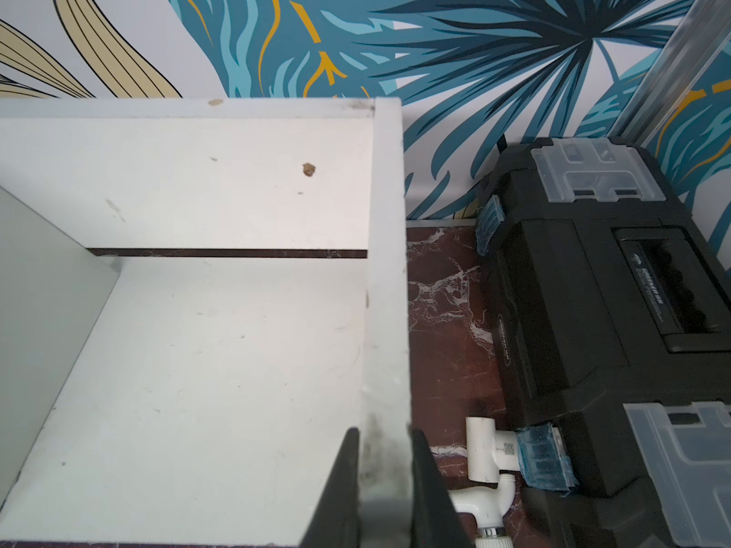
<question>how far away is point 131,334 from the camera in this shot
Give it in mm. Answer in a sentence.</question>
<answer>The depth is 200 mm.</answer>
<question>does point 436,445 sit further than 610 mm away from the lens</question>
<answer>No</answer>
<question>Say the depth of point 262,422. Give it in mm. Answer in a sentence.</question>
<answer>I'd estimate 172 mm.</answer>
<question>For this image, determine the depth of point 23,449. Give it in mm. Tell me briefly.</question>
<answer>About 176 mm from the camera.</answer>
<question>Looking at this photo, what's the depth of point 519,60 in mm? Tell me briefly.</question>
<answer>350 mm.</answer>
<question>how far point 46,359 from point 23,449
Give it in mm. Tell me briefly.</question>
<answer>Somewhere around 42 mm.</answer>
